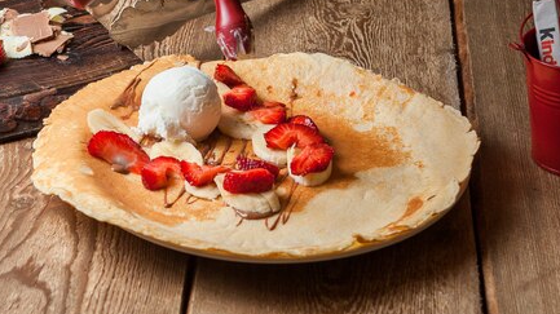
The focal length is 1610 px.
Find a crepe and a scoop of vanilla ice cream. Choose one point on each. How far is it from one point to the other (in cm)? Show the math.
Crepe: pixel (312, 224), depth ≈ 104.0 cm
Scoop of vanilla ice cream: pixel (180, 105), depth ≈ 112.1 cm
Difference across the image ≈ 11.6 cm
Depth difference = 112.1 - 104.0 = 8.1 cm
Distance = sqrt(difference across the image^2 + depth difference^2) = sqrt(11.6^2 + 8.1^2) = 14.1 cm
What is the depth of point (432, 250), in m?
1.052
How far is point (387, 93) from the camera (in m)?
1.170
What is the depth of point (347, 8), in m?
1.372
